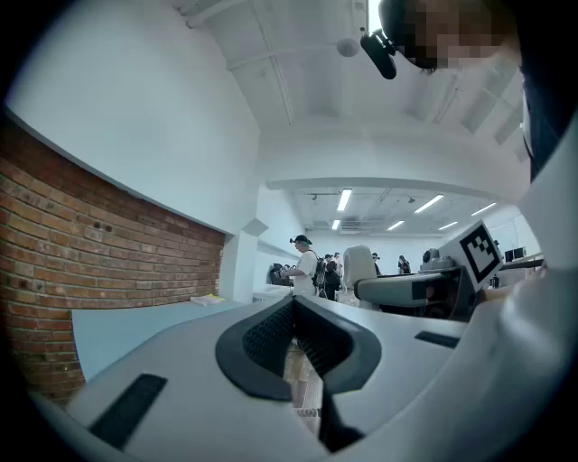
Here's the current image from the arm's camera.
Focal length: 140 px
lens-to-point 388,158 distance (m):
1.4
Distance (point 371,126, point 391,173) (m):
0.9
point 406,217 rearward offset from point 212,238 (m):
3.3
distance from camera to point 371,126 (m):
1.6
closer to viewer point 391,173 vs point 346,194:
point 391,173
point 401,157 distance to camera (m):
1.4
